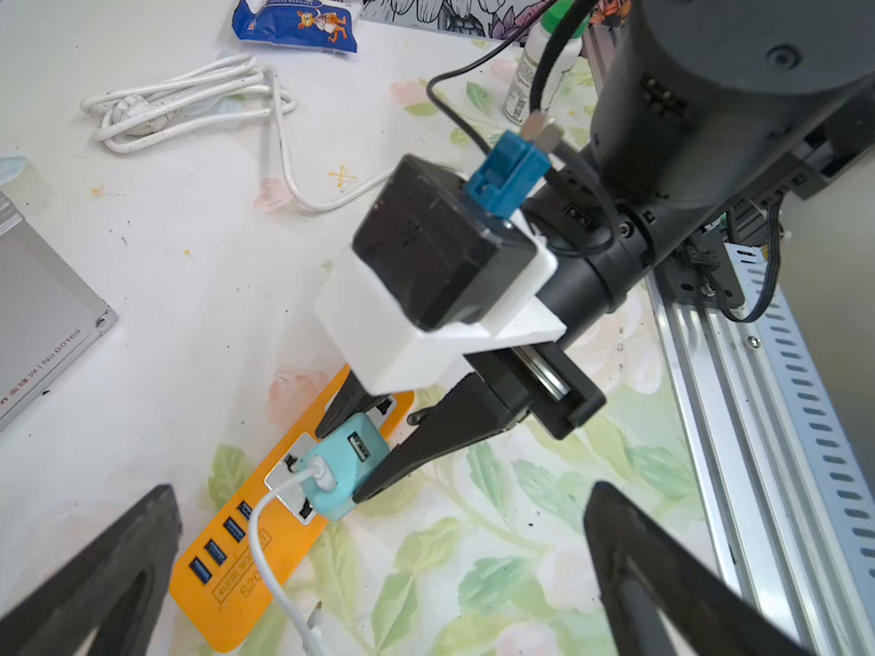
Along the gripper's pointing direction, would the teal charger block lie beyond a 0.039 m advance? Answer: yes
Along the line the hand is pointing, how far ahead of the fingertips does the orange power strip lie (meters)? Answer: 0.055 m
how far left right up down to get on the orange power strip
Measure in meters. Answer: left by 0.083 m / down by 0.140 m
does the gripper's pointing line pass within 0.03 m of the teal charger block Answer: no
